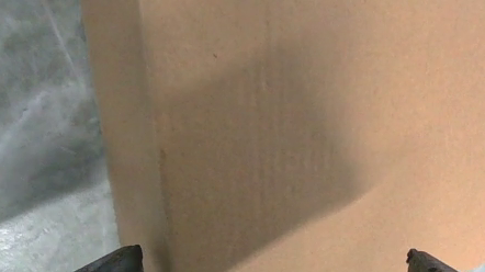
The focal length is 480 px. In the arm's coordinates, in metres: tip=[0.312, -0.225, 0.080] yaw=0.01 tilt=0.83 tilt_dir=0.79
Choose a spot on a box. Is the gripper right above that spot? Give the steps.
Box: at (315, 65)
Going straight down, the gripper lands at: (262, 251)
Gap right in the image ≈ 0.017 m
Gap up in the image ≈ 0.058 m
Image right, in the arm's axes = (cos(yaw), sin(yaw)) = (cos(0.01), sin(0.01)) = (1.000, 0.010)
Image up, in the arm's axes = (-sin(yaw), cos(yaw)) = (-0.010, 1.000)
Move = gap right × image right + gap up × image up = 0.017 × (1.000, 0.010) + 0.058 × (-0.010, 1.000) = (0.016, 0.058) m
Target = tip + move = (0.312, -0.225) + (0.016, 0.058) = (0.328, -0.167) m
Distance to move = √(0.016² + 0.058²) = 0.060 m
Lined up (within 0.02 m)? 0.060 ≥ 0.02, so no
